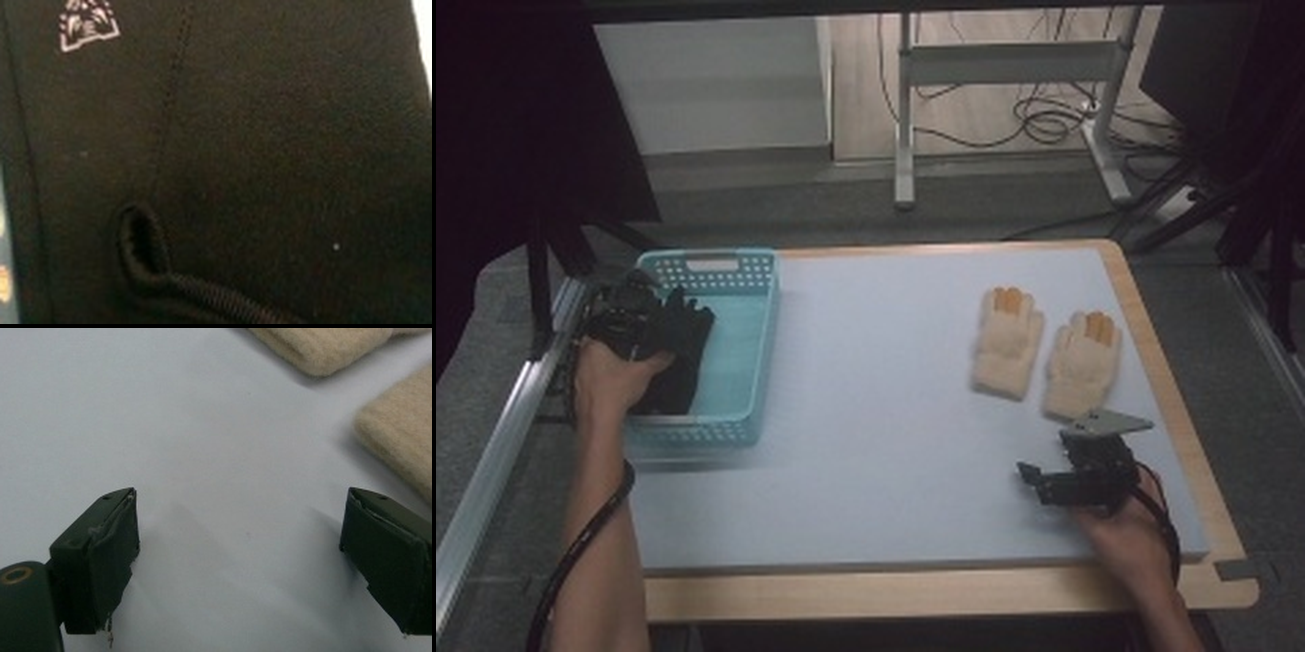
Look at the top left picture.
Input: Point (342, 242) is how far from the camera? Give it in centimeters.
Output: Estimated at 11.0cm.
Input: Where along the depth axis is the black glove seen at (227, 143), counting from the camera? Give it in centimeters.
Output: Close to 11.9cm.
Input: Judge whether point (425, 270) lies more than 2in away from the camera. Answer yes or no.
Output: yes
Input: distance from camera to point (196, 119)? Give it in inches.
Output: Close to 5.1in.
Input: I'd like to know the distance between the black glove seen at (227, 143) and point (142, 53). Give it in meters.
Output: About 0.036m, straight-line.
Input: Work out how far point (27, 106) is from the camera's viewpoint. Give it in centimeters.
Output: Around 13.5cm.
